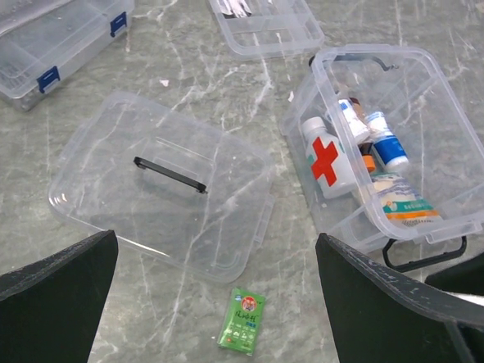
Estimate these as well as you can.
Q1. If sunlight bounced off a mirror at the lid at pixel 193,224 and landed on the white bottle at pixel 331,167, which way in the frame would the reflected light travel, left or right?
A1. Right.

Q2. In a mirrored, selfie-style preview of this shot, which way from the lid at pixel 193,224 is the white bottle at pixel 331,167: right or left?
A2. Left.

Q3. If someone wrote a minus sign in front of their answer for the length of the lid at pixel 193,224 minus the length of the green sachet at pixel 246,305, did they err?
A3. Yes.

Q4. Claim one says the lid at pixel 193,224 is the smaller object; claim two says the green sachet at pixel 246,305 is the smaller object. Which is wrong, claim two or claim one?
A4. Claim one.

